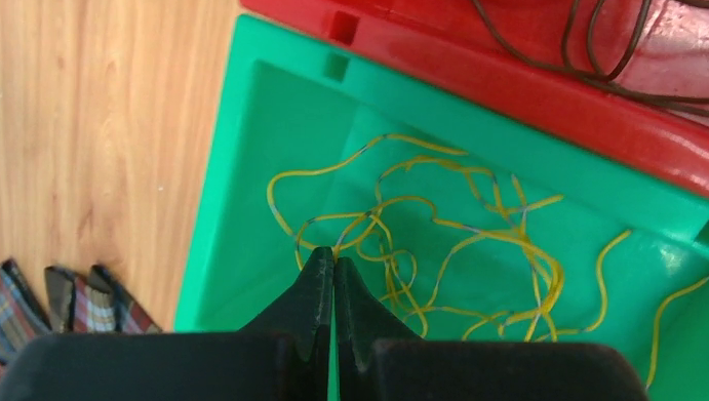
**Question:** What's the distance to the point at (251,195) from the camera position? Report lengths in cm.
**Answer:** 15.1 cm

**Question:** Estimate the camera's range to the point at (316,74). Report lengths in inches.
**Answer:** 4.5 in

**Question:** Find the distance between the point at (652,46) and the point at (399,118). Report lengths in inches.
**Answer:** 3.7 in

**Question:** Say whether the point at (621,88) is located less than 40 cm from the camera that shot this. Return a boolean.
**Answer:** true

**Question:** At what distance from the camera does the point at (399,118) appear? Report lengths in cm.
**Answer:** 10.8 cm

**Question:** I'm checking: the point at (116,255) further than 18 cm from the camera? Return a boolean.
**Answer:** true

